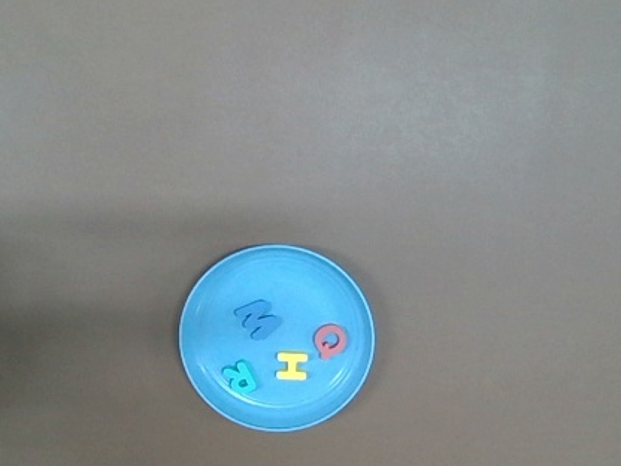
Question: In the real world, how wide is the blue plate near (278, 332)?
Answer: In reality, the blue plate near (278, 332) is 19.6 cm wide.

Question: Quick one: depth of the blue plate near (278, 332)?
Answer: The distance between the lens and the blue plate near (278, 332) is 60.0 cm.

